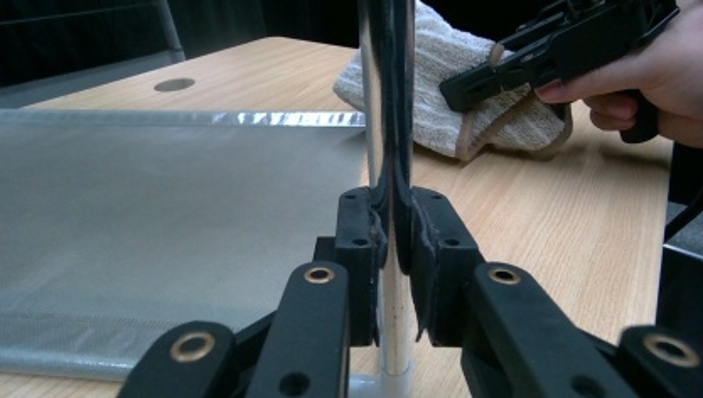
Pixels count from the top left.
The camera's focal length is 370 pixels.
From this vantage point, how far off is the spot at (174,157)? Answer in millimeters. Tell me briefly.
=> Somewhere near 316 mm.
Check which of the spot at (607,171) and the spot at (289,371) is farther from the camera. Tell me briefly.
=> Probably the spot at (607,171).
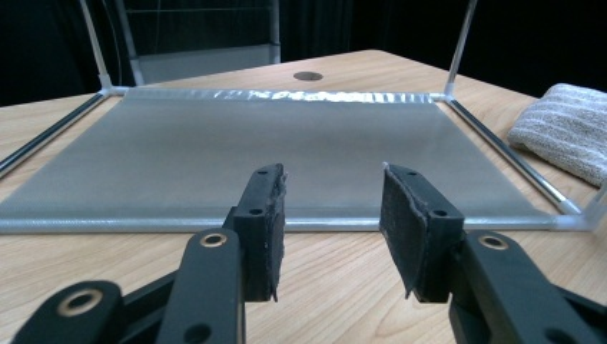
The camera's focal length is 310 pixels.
From this vantage point, how far off is the spot at (289,40)? Answer in millimeters. Tell me briefly.
=> Somewhere near 2165 mm.
Check which of the spot at (219,121) and the spot at (268,85) is farther from the camera. Tell me briefly.
=> Probably the spot at (268,85).
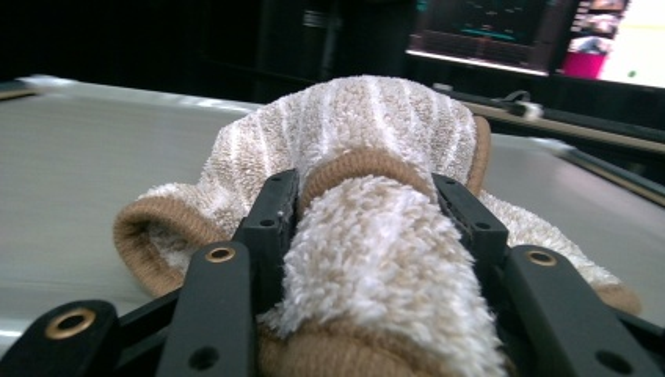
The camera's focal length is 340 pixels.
From this vantage point, how far off is the spot at (156,30)? Answer in millimeters. Tell me briefly.
=> Somewhere near 1318 mm.
Check which of the spot at (651,106) and the spot at (239,252) is farther from the camera. Tell me briefly.
=> Probably the spot at (651,106).
